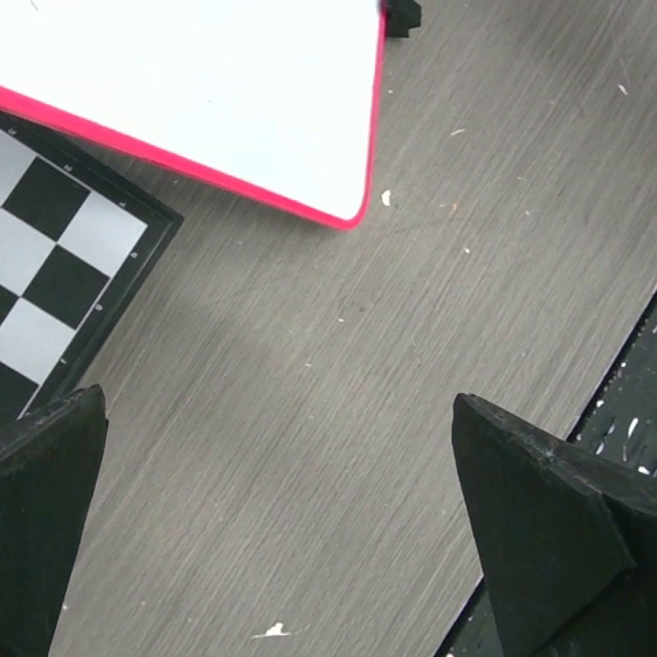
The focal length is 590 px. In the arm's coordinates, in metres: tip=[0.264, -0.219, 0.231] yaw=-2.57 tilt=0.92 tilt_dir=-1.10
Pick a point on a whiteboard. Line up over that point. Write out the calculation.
Whiteboard: pixel (225, 88)
Going straight down, the gripper lands at: (236, 377)
Error right in the image ≈ -0.010 m
Error up in the image ≈ 0.124 m
Image right, in the arm's axes = (cos(yaw), sin(yaw)) = (cos(-2.57), sin(-2.57)) = (-0.841, -0.541)
Image up, in the arm's axes = (-sin(yaw), cos(yaw)) = (0.541, -0.841)
Move = error right · image right + error up · image up = -0.010 · (-0.841, -0.541) + 0.124 · (0.541, -0.841) = (0.075, -0.099) m
New position = tip + move = (0.264, -0.219) + (0.075, -0.099) = (0.339, -0.318) m
Distance to move = √(0.075² + (-0.099)²) = 0.124 m
Already lined up (within 0.02 m)? 0.124 ≥ 0.02, so no
